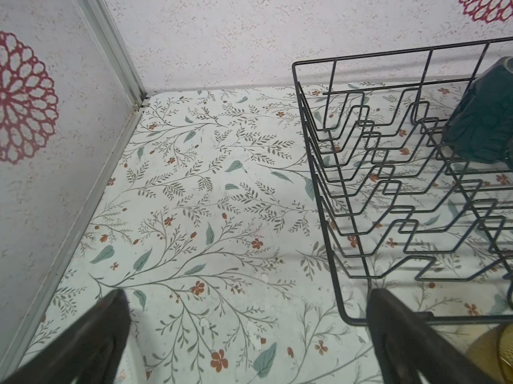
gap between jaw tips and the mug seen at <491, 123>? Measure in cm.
37.5 cm.
